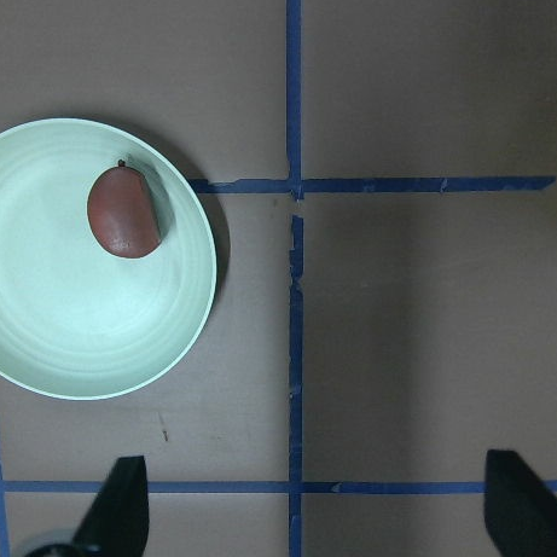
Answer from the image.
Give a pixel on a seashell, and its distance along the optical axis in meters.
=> I don't see any seashell in this image.
